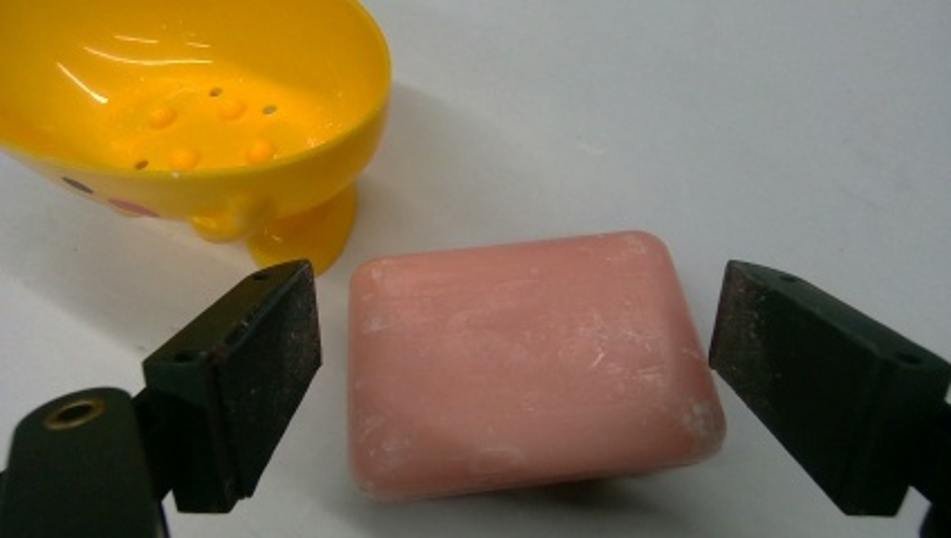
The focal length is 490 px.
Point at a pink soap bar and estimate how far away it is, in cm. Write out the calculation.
Location: (530, 373)
Endpoints: (349, 383), (701, 345)
Span in the image = √((701 - 349)² + (383 - 345)²) = 354 px
True span ≈ 7.3 cm
Depth = focal length × true span / span in the image = 490 × 7.3 / 354 = 10.1 cm
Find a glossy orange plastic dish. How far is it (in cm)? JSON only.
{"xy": [194, 108], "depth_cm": 14.6}
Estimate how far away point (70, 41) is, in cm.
14.0
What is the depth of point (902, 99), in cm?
17.2
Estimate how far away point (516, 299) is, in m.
0.11
